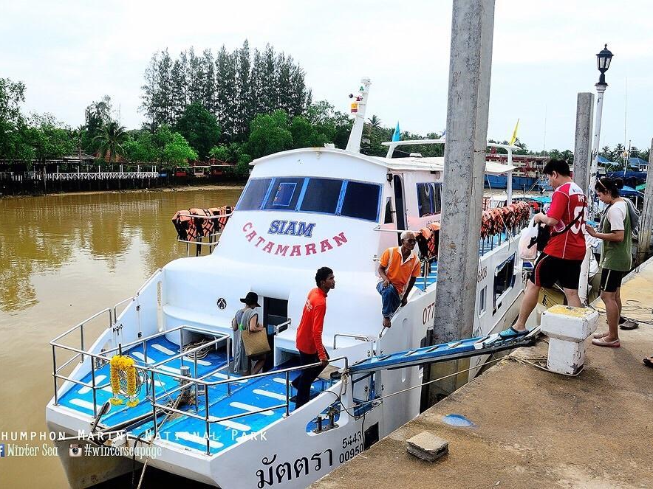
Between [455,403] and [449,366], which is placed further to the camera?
[449,366]

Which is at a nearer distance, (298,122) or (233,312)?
(233,312)

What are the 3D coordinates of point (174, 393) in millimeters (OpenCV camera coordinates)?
(-1579, 1552, 5892)

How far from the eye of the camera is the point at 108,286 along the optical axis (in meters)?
16.6

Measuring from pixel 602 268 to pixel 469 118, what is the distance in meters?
2.10

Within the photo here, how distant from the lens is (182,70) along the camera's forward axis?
2850 inches

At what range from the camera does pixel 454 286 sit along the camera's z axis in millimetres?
6196

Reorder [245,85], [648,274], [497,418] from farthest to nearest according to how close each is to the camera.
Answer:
[245,85] → [648,274] → [497,418]

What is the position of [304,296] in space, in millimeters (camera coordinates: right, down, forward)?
(-246, 593, 6389)

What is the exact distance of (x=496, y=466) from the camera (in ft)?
12.7

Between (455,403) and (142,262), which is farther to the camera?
(142,262)

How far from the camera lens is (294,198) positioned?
7738 millimetres

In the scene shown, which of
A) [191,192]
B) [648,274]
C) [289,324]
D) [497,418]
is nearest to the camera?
[497,418]

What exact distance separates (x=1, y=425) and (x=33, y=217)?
24.6 meters

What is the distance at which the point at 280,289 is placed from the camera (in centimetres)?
662

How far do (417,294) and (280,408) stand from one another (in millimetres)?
2225

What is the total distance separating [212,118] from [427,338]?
58771mm

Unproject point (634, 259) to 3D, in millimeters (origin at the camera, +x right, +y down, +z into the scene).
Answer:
(11205, 536, 20443)

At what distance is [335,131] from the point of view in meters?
58.8

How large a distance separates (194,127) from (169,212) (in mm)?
28213

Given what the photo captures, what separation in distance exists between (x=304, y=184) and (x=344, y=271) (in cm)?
149

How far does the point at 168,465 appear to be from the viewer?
473 cm

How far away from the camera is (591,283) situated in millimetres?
16751
